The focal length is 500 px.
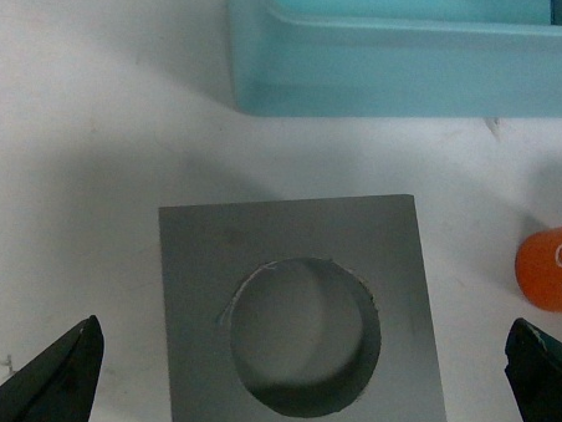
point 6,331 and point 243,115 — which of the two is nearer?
point 6,331

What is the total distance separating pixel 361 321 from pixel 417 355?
21 millimetres

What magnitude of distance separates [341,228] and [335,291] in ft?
0.075

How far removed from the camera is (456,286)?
0.266m

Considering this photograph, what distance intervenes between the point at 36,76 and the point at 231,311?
0.164m

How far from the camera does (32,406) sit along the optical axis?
0.072 m

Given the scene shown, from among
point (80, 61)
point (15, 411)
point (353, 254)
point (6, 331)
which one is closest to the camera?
point (15, 411)

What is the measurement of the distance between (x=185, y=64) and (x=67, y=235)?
10.5 cm

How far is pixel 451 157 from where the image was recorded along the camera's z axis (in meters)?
0.280

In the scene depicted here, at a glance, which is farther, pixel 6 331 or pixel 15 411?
pixel 6 331

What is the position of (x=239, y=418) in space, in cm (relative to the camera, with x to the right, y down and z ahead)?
(-1.3, 6.3, 14.8)

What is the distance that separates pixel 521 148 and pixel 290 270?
7.47 inches

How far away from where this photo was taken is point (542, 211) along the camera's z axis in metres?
0.288

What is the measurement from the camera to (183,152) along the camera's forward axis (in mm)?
245

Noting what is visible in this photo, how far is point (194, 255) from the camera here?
15.5 cm

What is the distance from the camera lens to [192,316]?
151 millimetres

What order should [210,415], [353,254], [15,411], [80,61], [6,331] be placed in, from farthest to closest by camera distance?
[80,61], [6,331], [353,254], [210,415], [15,411]

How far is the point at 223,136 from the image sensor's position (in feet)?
0.826

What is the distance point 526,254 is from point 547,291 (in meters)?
0.022

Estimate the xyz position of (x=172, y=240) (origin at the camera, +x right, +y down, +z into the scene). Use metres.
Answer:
(-0.034, 0.009, 0.155)

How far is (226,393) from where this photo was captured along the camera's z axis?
14.9 cm

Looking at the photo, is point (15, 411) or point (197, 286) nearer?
point (15, 411)

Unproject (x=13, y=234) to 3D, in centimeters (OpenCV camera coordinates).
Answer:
(-12.2, 1.1, 21.8)
